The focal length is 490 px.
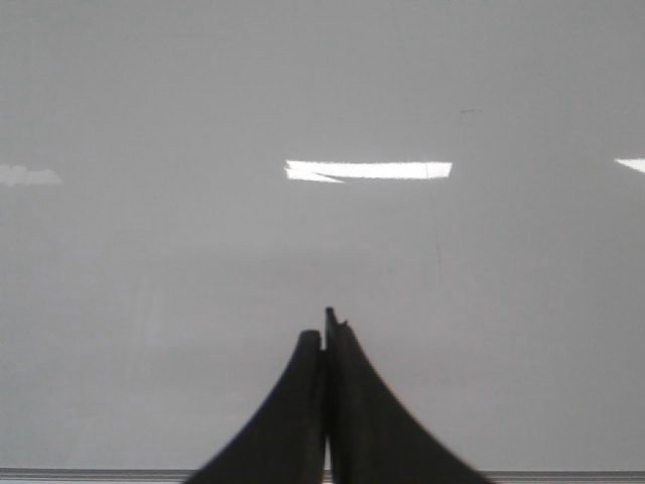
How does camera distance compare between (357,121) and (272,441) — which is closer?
(272,441)

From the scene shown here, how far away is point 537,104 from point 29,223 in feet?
1.16

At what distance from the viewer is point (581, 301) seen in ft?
1.12

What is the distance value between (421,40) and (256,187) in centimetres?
14.7

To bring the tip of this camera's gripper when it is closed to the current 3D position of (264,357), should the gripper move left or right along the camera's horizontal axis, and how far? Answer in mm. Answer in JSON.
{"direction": "left", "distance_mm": 41}

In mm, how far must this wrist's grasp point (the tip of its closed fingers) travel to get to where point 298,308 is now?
229

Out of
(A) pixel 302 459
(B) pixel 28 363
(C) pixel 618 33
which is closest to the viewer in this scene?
(A) pixel 302 459

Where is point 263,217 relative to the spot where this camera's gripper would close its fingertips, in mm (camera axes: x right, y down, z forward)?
(-41, -41, 224)

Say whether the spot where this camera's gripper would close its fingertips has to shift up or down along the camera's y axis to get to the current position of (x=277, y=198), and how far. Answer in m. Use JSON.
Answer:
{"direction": "up", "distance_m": 0.054}

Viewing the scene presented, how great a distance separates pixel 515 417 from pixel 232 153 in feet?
0.88

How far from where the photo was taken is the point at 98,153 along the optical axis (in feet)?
1.12

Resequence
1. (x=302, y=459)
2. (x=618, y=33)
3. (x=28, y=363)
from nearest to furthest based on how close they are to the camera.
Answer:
1. (x=302, y=459)
2. (x=618, y=33)
3. (x=28, y=363)

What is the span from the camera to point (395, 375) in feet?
1.14

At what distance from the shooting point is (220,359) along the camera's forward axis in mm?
346

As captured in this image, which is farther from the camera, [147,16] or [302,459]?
[147,16]

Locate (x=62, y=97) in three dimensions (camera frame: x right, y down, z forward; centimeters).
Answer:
(-17.4, -9.0, 34.1)

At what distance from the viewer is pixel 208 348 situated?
346 mm

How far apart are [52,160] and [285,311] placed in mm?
190

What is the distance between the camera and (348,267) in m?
0.34

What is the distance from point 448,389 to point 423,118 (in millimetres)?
187

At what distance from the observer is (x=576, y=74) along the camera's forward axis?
1.083ft

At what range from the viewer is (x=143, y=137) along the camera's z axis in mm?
340

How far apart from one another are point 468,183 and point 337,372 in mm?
270

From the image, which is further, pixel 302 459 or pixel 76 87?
pixel 76 87

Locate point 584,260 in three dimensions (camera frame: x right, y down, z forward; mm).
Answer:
(179, 20, 339)

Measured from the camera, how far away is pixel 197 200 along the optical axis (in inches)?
13.41

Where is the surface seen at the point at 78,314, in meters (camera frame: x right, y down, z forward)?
(-0.167, 0.058, 0.347)
